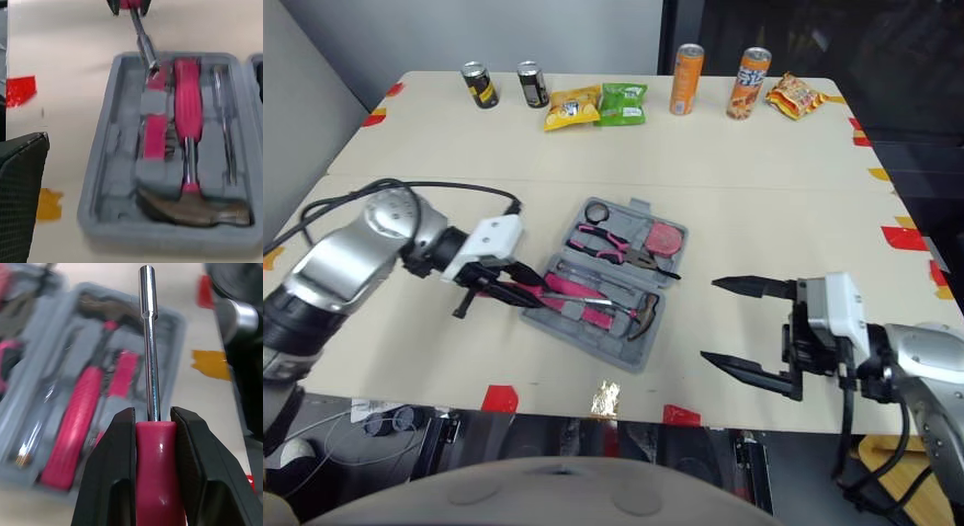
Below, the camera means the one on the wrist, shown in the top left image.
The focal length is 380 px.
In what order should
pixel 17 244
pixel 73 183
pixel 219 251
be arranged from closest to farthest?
pixel 17 244 → pixel 219 251 → pixel 73 183

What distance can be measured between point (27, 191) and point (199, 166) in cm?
19.8

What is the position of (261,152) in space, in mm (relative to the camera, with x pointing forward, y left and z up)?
(269, -94, -15)

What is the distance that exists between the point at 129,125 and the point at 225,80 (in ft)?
0.325

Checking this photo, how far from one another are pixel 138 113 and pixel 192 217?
0.360 feet

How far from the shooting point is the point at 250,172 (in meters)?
0.259

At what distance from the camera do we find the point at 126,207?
25.9cm

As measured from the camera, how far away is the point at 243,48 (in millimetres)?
385

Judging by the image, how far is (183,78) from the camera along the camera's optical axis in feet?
1.092

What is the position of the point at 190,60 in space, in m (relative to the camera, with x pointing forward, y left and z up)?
(0.350, -0.055, 0.067)

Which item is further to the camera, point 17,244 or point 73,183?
point 73,183

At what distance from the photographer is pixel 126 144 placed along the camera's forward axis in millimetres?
294

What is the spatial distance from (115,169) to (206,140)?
0.072 m

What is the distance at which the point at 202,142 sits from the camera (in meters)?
0.286

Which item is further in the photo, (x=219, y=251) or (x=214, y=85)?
(x=214, y=85)

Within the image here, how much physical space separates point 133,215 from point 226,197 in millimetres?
64

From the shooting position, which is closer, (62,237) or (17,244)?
(17,244)

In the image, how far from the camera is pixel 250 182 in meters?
0.254

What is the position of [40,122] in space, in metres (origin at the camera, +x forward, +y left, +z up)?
(0.341, 0.082, 0.009)

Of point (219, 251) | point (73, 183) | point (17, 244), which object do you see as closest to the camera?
point (17, 244)

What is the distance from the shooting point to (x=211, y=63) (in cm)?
34.9

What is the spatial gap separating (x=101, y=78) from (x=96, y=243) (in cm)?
18.0

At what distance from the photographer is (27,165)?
88 mm
